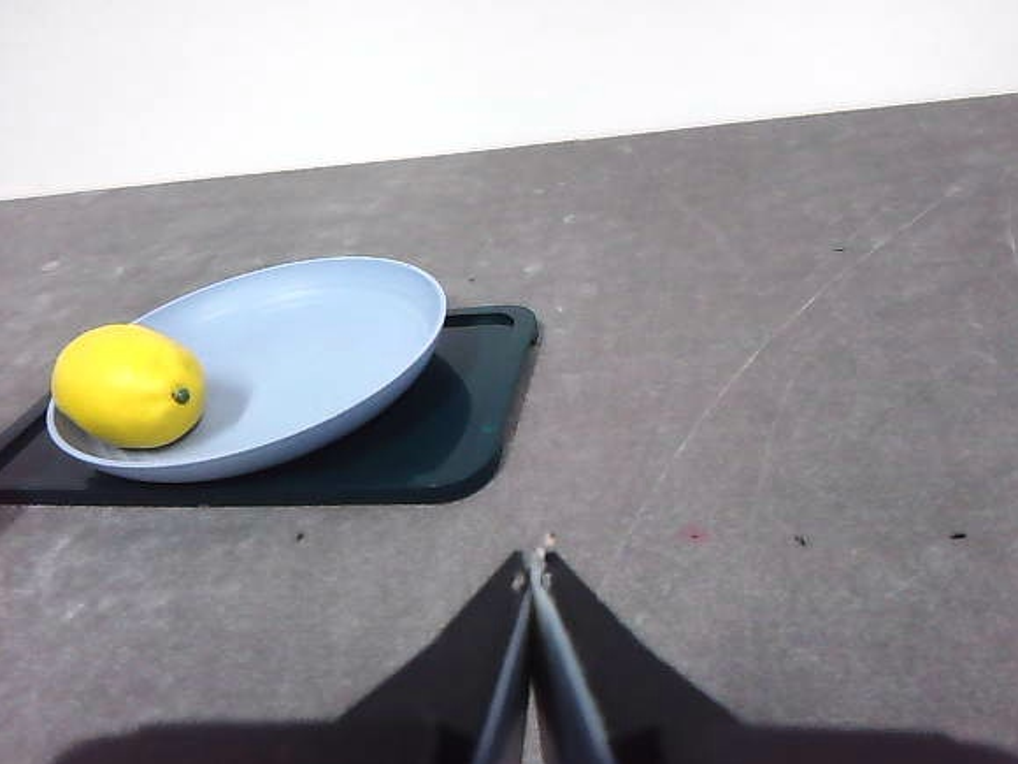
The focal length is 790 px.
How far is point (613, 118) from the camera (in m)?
0.728
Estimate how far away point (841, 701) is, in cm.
23.3
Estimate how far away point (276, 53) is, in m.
0.732
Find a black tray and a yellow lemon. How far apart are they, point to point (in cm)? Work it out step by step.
Black tray: pixel (458, 431), depth ≈ 36.6 cm
Yellow lemon: pixel (127, 385), depth ≈ 35.2 cm
Difference across the image ≈ 14.7 cm
Depth difference = 36.6 - 35.2 = 1.4 cm
Total distance = sqrt(difference across the image^2 + depth difference^2) = sqrt(14.7^2 + 1.4^2) = 14.8 cm
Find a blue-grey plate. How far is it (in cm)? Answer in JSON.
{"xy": [311, 343], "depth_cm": 44.6}
